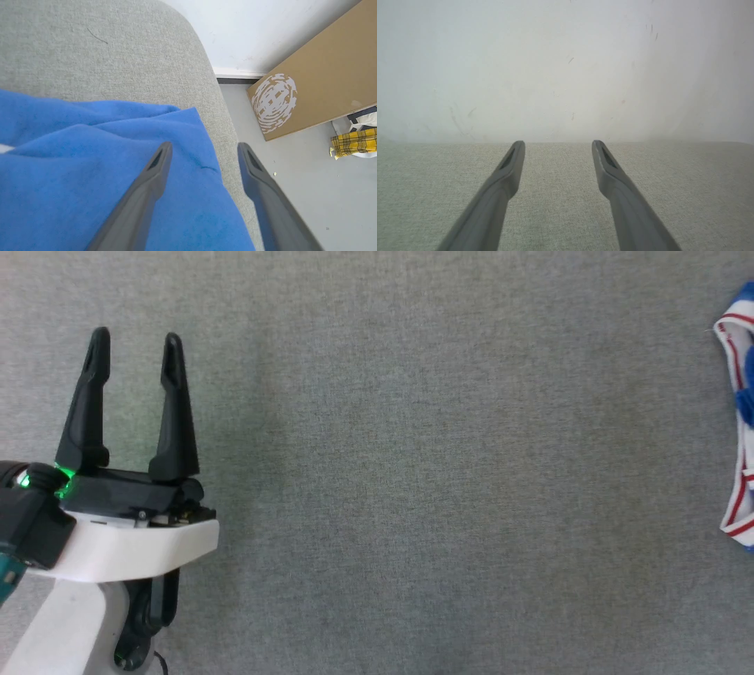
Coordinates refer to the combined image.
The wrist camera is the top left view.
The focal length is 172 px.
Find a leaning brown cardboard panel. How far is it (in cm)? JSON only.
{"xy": [338, 69], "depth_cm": 46.3}
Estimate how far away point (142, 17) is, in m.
0.182
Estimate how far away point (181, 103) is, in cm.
16.4
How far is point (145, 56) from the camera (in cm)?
16.3
